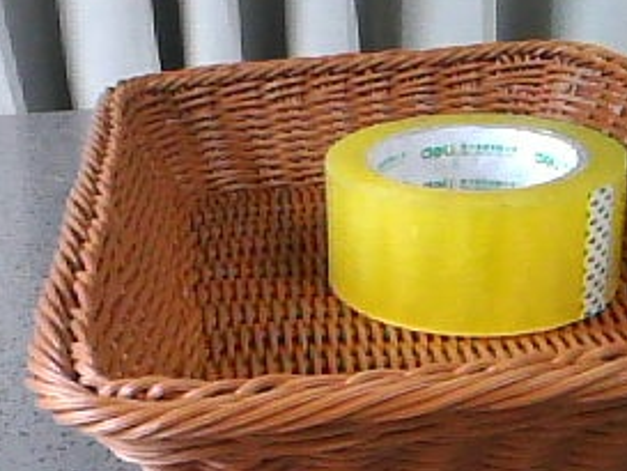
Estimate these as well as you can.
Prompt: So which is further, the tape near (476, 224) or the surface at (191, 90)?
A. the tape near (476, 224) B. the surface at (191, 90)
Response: B. the surface at (191, 90)

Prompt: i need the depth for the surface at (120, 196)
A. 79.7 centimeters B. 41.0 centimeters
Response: B. 41.0 centimeters

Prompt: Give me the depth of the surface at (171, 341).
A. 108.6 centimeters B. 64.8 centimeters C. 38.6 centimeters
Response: C. 38.6 centimeters

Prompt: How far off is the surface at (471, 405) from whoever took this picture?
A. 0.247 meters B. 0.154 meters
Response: A. 0.247 meters

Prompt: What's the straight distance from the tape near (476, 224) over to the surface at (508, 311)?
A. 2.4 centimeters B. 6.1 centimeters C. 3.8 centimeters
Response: C. 3.8 centimeters

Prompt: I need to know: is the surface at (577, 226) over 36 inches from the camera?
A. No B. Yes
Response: A. No

